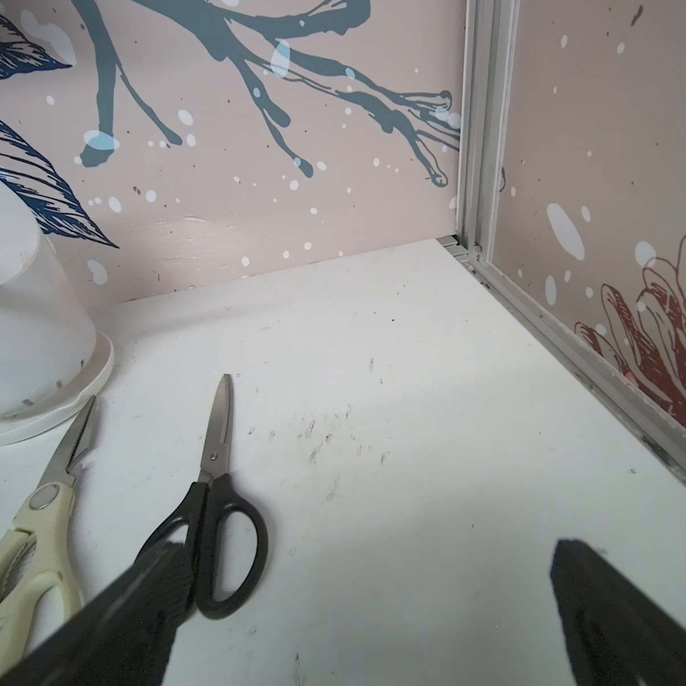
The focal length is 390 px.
Question: Sideways distance, fingertips to the dark blue scissors at (210, 501)?
Answer: left by 0.086 m

Question: How far forward, along the gripper's axis, is the dark blue scissors at (210, 501) from the tips of the jaws?
Answer: 0.092 m

